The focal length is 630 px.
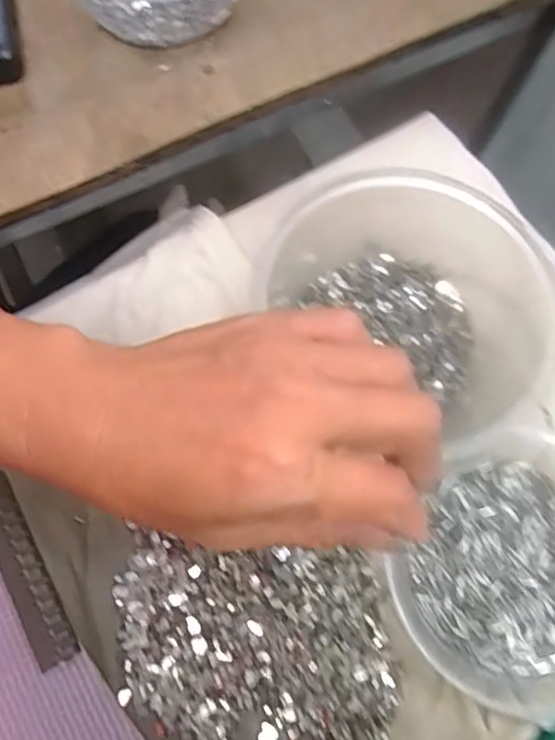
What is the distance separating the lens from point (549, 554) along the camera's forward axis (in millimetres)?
310

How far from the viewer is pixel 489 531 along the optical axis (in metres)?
0.313

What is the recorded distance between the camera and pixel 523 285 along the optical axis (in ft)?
1.242

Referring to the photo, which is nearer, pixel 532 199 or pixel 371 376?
pixel 371 376

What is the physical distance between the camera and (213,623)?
0.980 ft

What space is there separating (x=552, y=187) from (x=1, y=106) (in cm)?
45.7

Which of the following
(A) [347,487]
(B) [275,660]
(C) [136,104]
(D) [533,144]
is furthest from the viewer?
(D) [533,144]

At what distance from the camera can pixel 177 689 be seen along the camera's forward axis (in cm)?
29.8

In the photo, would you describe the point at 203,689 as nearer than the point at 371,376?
No

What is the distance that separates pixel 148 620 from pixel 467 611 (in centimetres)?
15.1

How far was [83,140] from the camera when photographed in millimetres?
358

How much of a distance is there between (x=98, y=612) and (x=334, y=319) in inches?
7.92

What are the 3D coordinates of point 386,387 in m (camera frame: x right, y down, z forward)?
(0.033, 0.005, 0.194)

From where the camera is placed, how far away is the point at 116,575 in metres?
0.315

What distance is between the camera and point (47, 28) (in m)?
0.381

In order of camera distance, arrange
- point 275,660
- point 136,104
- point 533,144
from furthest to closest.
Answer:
point 533,144 → point 136,104 → point 275,660

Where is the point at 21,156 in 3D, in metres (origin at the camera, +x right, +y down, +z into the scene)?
(-0.147, -0.122, 0.355)

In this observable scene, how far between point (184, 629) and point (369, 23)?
0.360 m

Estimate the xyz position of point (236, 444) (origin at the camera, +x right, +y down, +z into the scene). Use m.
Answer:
(-0.012, 0.021, 0.175)

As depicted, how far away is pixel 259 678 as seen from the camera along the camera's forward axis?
0.292 meters

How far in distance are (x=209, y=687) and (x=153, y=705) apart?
28mm

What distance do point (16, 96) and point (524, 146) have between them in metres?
0.419

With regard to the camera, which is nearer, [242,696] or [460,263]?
[242,696]
